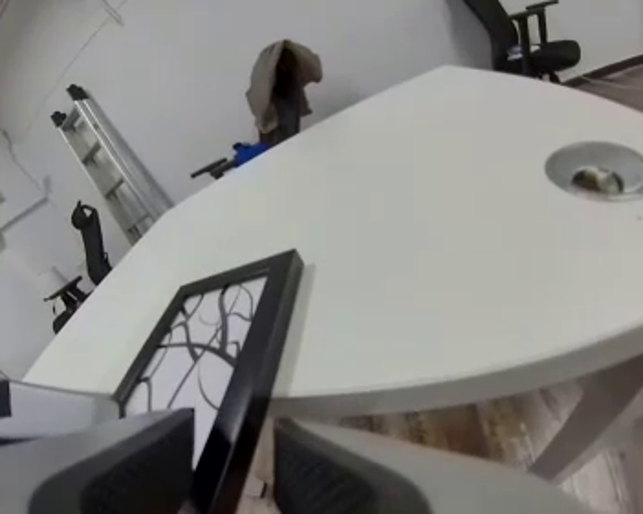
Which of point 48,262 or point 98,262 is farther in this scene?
point 48,262

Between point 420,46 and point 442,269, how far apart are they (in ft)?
7.64

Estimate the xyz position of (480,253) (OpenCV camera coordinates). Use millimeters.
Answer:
(84, -3, 145)

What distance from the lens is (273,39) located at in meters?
1.67

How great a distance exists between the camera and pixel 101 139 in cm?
161.9

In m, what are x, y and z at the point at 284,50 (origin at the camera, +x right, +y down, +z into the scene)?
(-0.120, -1.029, 1.210)

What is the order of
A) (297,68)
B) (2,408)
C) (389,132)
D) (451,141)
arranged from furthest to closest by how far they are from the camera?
(297,68)
(389,132)
(451,141)
(2,408)

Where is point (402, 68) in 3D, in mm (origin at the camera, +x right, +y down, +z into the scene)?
(649, -1347, 1869)

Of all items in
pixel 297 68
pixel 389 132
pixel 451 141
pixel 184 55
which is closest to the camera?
pixel 451 141

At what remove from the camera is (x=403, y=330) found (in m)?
0.13

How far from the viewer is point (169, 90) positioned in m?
1.73

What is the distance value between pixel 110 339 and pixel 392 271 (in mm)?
321

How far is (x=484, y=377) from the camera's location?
0.10 m

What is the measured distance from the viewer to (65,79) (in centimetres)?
145.1

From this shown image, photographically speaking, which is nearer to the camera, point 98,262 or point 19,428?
point 19,428

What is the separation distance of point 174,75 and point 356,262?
229.7cm

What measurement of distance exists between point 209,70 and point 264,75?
0.84 metres

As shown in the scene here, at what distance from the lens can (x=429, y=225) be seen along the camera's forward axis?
182 mm

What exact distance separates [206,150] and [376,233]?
222.5 cm

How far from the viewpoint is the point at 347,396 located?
11.8cm

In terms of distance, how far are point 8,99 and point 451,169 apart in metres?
3.50

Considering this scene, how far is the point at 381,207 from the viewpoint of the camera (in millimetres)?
224

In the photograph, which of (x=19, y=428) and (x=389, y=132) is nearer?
(x=19, y=428)
